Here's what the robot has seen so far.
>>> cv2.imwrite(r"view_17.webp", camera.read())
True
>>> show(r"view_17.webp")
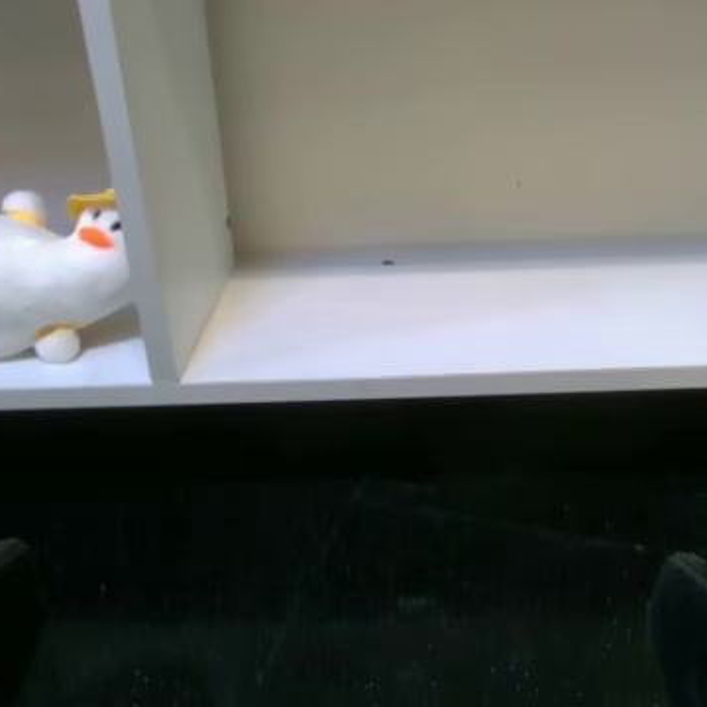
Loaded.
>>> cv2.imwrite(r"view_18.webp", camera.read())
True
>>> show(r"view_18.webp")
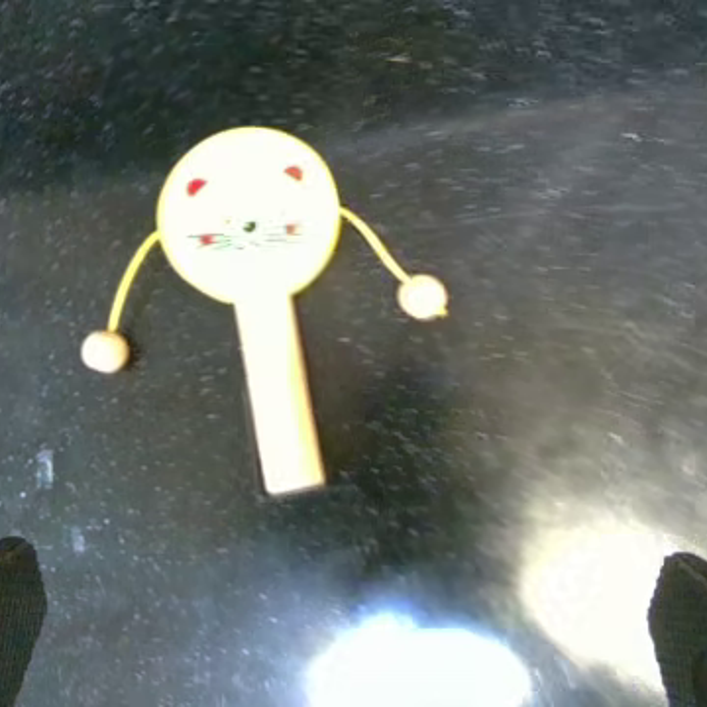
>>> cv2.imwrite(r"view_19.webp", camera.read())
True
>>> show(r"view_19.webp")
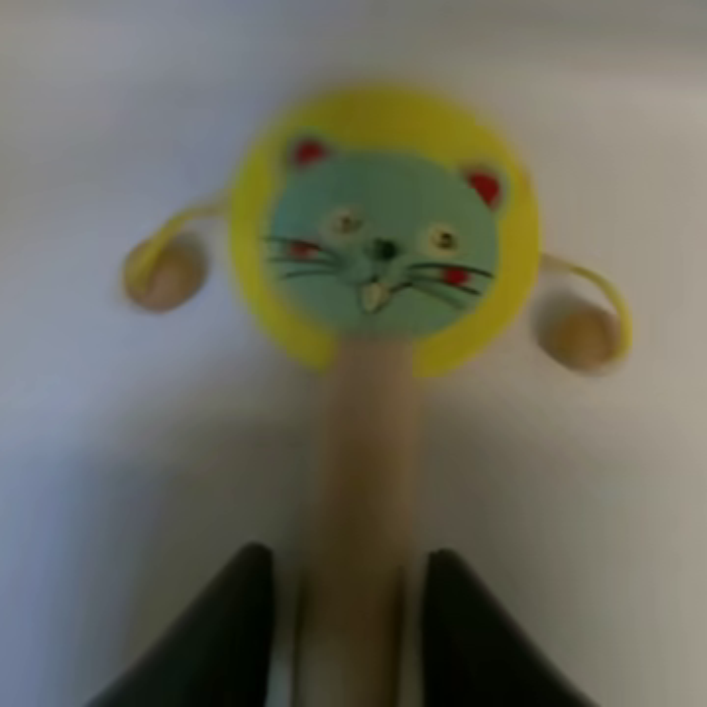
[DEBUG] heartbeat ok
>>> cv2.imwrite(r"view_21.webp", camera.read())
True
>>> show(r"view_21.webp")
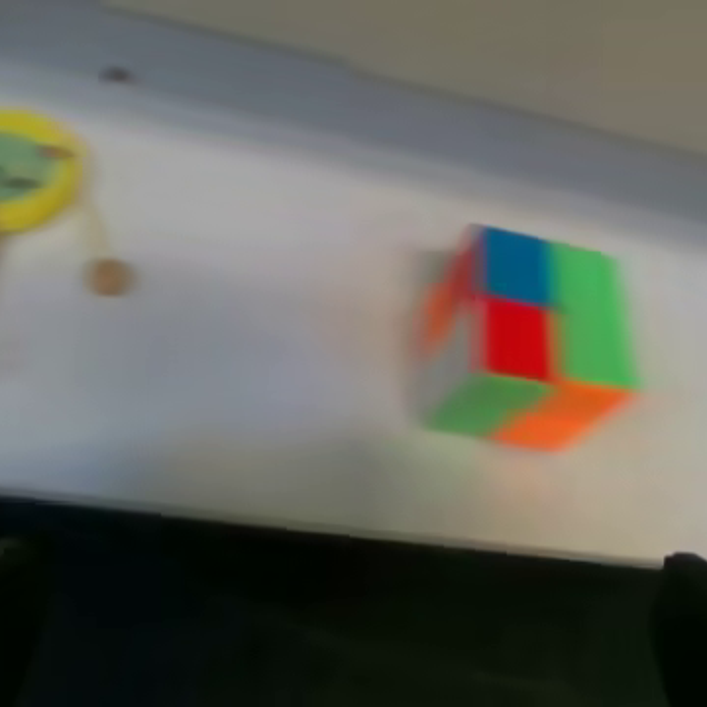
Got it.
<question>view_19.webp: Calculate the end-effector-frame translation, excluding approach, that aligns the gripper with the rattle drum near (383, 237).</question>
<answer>Depth aside, aligning with the rattle drum near (383, 237) needs a move of 0.5 centimetres to the right and 4.1 centimetres up.</answer>
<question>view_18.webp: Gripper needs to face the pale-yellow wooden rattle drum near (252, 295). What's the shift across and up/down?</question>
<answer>The end effector points straight at the pale-yellow wooden rattle drum near (252, 295) after shifting 2.6 centimetres to the left and 0.9 centimetres up.</answer>
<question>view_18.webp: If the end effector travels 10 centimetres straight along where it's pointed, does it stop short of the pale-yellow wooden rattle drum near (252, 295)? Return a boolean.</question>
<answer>false</answer>
